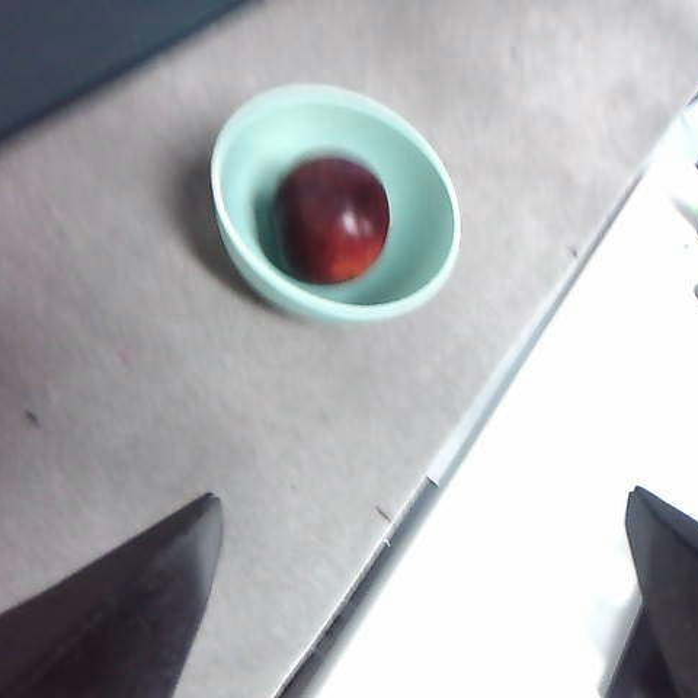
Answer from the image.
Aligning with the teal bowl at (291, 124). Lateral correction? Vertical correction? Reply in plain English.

To point right at the teal bowl, I need to shift 6.9 centimetres to the left and 6.1 centimetres up.

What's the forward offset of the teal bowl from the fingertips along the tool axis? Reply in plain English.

Depth-wise, along the approach, the teal bowl lies in front of the fingers by 24.8 centimetres.

